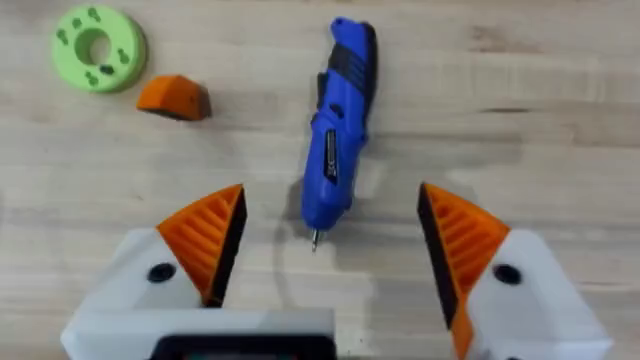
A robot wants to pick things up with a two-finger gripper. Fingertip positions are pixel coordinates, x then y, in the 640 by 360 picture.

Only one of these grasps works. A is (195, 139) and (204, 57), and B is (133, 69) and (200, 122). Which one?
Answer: B

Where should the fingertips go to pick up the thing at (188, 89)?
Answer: [[162, 137], [168, 55]]

